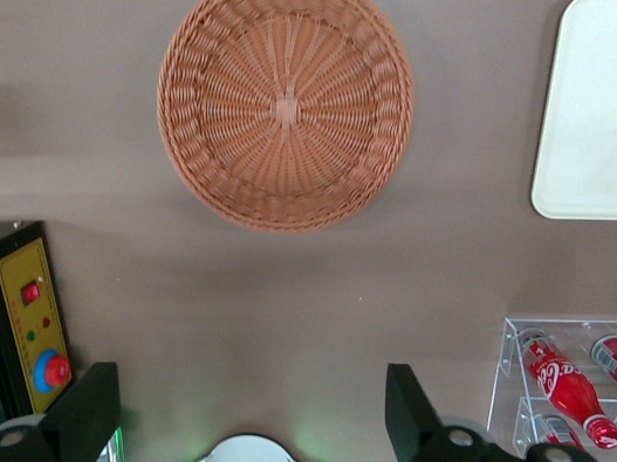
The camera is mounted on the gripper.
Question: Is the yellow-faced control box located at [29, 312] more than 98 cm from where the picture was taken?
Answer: no

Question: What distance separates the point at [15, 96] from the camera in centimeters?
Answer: about 56.6 cm

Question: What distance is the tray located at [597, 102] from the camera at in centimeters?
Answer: about 55.1 cm

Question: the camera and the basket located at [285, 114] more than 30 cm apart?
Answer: yes

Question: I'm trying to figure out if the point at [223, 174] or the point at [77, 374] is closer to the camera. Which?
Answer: the point at [223, 174]

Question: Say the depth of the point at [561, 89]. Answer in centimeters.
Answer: about 54.8 cm

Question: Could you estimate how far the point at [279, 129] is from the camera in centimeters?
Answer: about 56.0 cm

